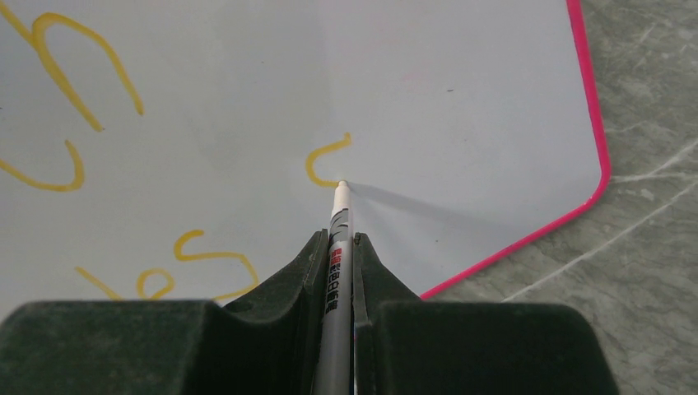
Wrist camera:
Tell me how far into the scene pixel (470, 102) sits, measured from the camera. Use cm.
18 centimetres.
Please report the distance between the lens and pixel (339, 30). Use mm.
151 millimetres.
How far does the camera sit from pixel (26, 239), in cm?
18 centimetres.
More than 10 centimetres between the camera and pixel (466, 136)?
Yes.
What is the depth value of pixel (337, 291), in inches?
4 inches.
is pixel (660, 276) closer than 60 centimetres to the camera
Yes.
